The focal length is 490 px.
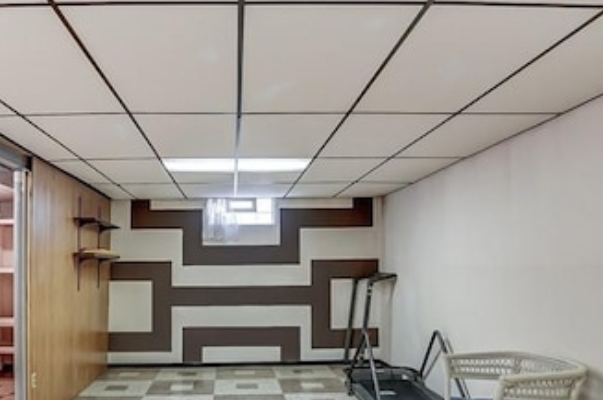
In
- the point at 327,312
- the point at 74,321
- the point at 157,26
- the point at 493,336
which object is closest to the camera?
the point at 157,26

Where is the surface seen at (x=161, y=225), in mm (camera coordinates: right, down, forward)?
(-2112, 398, 7040)

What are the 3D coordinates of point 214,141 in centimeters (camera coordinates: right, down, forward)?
(-69, -44, 379)

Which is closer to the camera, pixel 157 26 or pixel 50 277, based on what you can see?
pixel 157 26

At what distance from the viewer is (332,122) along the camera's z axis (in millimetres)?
3470

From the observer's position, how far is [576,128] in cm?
345

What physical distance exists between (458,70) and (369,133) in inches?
46.0

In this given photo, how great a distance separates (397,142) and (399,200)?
2.82m

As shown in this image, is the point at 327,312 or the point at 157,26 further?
the point at 327,312

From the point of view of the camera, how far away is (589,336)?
3174 millimetres

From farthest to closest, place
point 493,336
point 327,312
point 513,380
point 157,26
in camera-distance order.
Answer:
point 327,312 > point 493,336 > point 513,380 > point 157,26

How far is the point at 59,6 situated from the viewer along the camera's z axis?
1.82 meters

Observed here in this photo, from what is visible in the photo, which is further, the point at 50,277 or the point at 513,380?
the point at 50,277

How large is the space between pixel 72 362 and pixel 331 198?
421cm

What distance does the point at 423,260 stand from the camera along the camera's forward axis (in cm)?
594

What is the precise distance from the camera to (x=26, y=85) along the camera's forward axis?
2.53m

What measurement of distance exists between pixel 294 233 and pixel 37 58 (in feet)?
17.7

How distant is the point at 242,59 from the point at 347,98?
82 cm

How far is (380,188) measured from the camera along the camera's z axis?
669 centimetres

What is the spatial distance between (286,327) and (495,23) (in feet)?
18.7

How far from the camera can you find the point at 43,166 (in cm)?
434

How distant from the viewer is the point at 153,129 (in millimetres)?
3423

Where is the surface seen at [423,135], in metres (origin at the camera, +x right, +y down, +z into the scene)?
(0.89, -0.46, 3.95)
